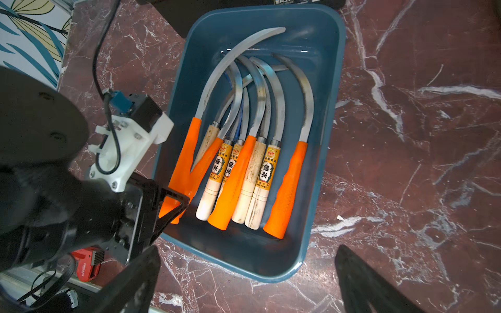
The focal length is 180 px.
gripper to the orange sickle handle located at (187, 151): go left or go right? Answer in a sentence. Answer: For the orange sickle handle located at (187, 151), it's left.
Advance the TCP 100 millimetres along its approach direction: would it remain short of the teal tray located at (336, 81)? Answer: yes
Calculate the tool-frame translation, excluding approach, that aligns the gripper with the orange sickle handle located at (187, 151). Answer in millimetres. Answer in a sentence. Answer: The in-plane displacement from the gripper axis to the orange sickle handle located at (187, 151) amounts to 97 millimetres left and 36 millimetres down.
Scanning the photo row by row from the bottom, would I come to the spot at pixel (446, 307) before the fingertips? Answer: Yes.
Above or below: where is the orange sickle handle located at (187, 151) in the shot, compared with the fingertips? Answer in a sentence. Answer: The orange sickle handle located at (187, 151) appears above the fingertips in the shot.
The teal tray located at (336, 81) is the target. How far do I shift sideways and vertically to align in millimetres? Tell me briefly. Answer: Approximately 112 millimetres right and 66 millimetres up.
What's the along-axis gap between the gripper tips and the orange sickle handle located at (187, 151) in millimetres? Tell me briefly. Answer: Around 193 millimetres to go.
